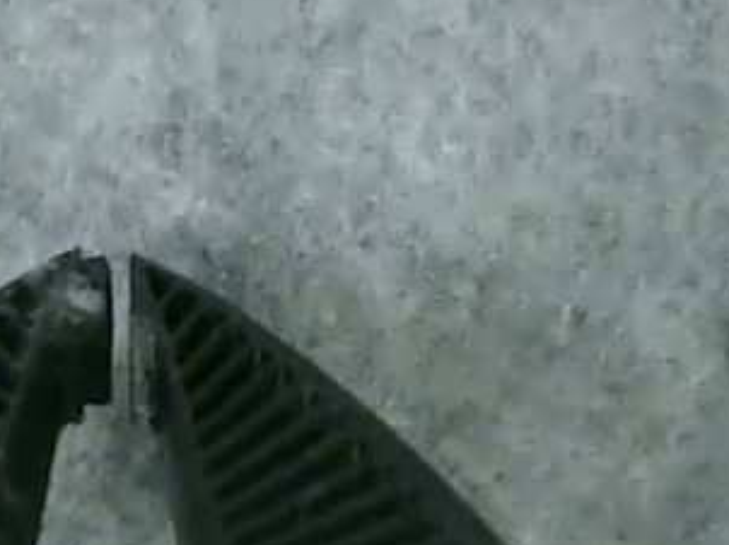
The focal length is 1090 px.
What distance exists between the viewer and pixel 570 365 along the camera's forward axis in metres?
0.15

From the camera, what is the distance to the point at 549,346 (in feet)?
0.47

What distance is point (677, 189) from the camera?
14.7cm

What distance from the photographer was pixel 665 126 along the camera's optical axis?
146 mm

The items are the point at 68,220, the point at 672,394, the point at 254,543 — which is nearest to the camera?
the point at 254,543

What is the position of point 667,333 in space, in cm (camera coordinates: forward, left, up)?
(14.9, -3.8, -0.7)

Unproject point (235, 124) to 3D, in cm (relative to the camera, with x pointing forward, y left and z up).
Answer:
(13.1, 1.5, 1.8)

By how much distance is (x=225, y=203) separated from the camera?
13.1cm

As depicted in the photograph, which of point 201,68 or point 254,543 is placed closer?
point 254,543

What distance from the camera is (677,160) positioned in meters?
0.15

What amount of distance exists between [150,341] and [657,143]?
0.232 ft

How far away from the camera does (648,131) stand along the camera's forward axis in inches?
5.73

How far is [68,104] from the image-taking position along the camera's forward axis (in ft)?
0.41

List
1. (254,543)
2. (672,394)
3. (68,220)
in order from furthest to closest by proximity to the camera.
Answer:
(672,394) > (68,220) > (254,543)

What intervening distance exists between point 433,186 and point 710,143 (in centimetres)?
3.7

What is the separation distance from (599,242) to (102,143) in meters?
0.06

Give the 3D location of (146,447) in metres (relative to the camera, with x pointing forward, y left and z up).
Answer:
(0.127, 0.025, -0.020)

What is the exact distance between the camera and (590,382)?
14.6 centimetres

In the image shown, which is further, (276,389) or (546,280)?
(546,280)

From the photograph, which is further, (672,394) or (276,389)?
(672,394)

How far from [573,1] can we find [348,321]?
0.05 m

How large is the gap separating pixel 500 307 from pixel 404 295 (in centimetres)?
1.2
